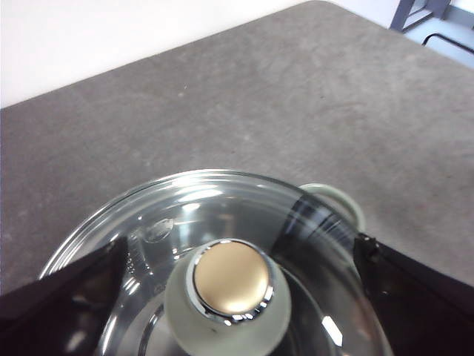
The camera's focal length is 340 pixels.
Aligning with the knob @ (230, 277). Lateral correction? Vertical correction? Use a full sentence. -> Aiming the tool tip at the knob @ (230, 277) without moving forward requires 6mm left and 38mm down.
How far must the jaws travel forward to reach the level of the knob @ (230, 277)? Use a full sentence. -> Moving straight along its axis, the tool tip reaches the level of the knob @ (230, 277) after 32mm.
